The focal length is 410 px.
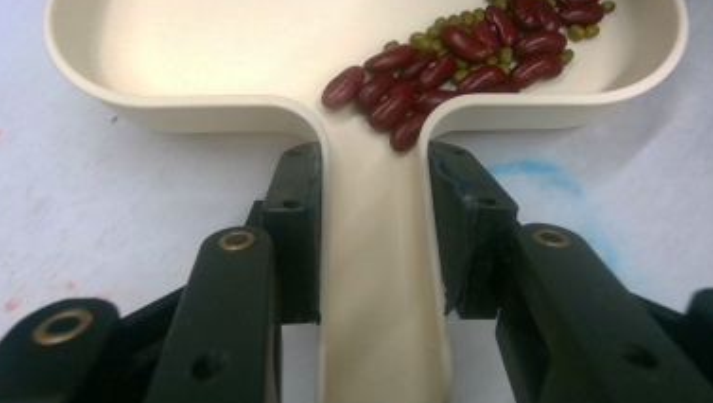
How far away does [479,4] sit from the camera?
0.415 ft

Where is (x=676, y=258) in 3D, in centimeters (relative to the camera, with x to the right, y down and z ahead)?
(8.7, 1.5, 11.2)

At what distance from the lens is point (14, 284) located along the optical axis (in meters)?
0.123

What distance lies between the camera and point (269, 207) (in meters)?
0.063

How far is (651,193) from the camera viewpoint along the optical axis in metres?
0.117

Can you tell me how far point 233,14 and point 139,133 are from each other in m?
0.051

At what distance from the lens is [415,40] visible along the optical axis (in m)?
0.113

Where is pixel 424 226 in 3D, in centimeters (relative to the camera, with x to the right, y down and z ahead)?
(1.4, 0.5, 8.7)

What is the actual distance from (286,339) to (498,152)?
0.267 ft

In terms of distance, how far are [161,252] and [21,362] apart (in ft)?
0.300

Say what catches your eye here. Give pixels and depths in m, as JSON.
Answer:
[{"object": "dustpan handle", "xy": [381, 290], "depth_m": 0.094}]

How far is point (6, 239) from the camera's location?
12.7 centimetres

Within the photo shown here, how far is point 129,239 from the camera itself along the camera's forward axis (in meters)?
0.124

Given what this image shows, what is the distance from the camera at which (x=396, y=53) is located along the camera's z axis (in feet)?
0.352

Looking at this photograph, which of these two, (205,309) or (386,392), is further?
(386,392)

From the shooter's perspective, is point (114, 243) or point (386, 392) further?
point (114, 243)

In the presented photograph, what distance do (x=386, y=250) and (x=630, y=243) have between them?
0.233 feet
